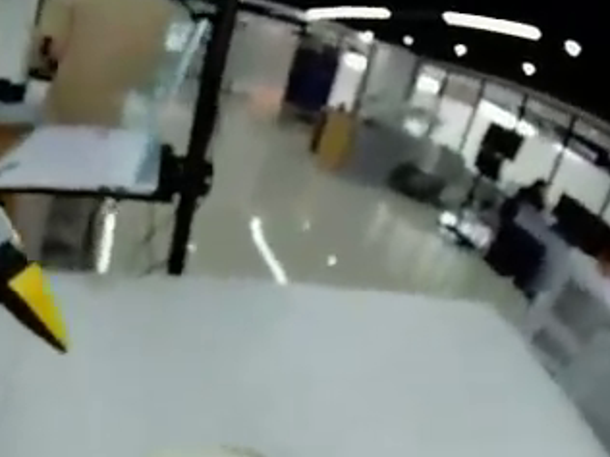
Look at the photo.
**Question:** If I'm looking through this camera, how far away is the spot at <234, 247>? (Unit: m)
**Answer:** approximately 2.75 m

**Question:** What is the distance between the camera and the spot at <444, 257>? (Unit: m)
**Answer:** approximately 4.10 m

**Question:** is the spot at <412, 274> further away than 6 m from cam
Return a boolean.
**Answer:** false

